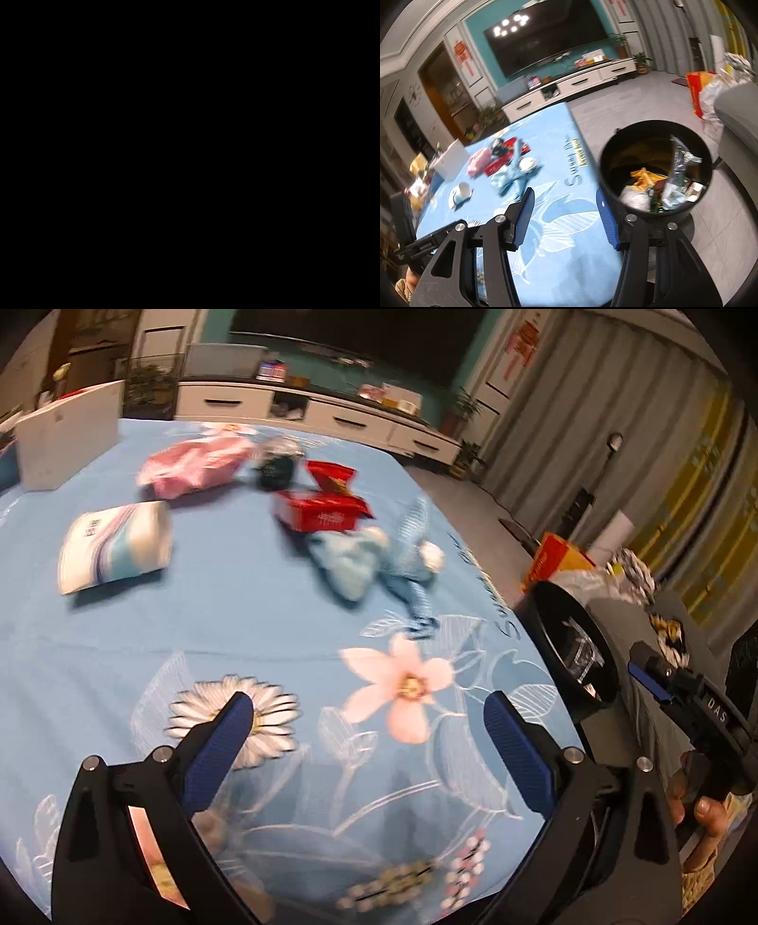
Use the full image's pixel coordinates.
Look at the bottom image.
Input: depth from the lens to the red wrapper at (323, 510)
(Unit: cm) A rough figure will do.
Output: 23 cm
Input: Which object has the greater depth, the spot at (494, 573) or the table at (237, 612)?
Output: the spot at (494, 573)
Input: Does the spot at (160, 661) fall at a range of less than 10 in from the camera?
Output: yes
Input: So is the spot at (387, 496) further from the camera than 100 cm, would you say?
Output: no
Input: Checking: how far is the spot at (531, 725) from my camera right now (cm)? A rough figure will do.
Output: 8 cm
